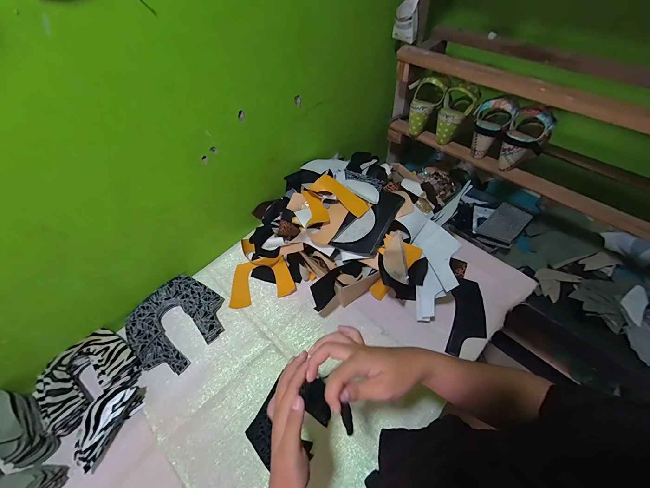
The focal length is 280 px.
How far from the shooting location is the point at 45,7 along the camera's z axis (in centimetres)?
31.5

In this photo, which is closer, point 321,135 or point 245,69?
point 245,69

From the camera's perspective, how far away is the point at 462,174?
1.06 m

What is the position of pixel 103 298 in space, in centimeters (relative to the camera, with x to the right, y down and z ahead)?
(-47.0, 11.5, 58.5)

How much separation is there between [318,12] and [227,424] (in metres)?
0.84

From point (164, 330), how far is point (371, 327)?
0.46 m

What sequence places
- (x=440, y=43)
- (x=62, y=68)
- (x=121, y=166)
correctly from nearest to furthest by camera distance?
1. (x=62, y=68)
2. (x=121, y=166)
3. (x=440, y=43)

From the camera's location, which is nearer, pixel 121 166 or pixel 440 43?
pixel 121 166

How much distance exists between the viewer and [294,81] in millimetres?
613

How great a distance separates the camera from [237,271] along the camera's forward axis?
0.71 meters

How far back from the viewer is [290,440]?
0.948 feet

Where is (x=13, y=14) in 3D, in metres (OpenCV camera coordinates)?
(-0.341, -0.251, 0.302)

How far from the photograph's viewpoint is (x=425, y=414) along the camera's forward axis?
50.6 cm

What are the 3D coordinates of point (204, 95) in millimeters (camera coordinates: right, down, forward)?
(-213, -264, 491)

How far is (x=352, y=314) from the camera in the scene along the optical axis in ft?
2.07

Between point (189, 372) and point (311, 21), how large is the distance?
0.77m

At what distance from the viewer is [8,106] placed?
344 mm

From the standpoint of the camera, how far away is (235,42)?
483mm

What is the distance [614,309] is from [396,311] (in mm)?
577

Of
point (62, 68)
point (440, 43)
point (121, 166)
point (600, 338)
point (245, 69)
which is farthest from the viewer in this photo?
point (440, 43)

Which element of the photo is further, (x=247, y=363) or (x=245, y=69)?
(x=247, y=363)

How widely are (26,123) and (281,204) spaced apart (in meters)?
0.50

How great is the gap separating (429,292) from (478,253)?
0.710 ft
